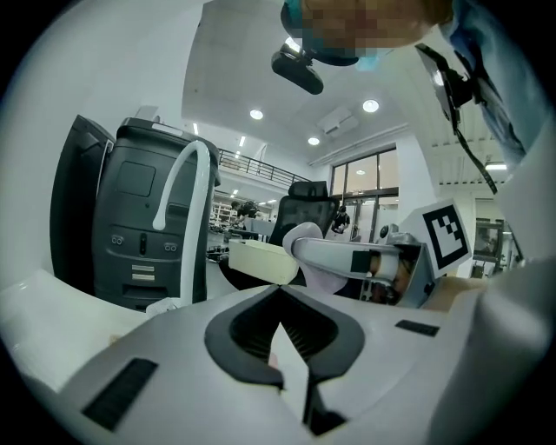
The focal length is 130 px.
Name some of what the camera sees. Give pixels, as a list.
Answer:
- dark machine (130,225)

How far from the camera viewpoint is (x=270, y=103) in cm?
374.5

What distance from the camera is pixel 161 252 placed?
407 mm

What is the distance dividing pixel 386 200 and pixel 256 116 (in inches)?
223.89

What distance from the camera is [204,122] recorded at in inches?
173.19

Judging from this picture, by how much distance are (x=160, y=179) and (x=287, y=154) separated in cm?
655.1

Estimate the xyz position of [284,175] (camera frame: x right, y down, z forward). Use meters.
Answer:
(0.307, -2.208, 6.020)

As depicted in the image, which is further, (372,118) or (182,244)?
(372,118)

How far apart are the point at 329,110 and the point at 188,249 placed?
18.251 ft

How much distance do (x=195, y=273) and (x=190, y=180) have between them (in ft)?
1.353

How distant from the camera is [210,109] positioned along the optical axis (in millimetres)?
3874

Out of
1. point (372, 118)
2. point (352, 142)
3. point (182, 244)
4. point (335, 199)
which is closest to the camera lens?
point (182, 244)

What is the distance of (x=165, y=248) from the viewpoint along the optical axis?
419 mm

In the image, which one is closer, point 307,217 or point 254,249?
point 254,249

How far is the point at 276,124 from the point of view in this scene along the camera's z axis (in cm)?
468.4

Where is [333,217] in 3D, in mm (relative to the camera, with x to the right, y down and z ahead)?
(386, -26, 877)

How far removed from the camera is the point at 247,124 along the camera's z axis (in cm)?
474.0

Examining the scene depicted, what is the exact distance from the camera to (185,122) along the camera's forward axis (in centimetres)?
401.6
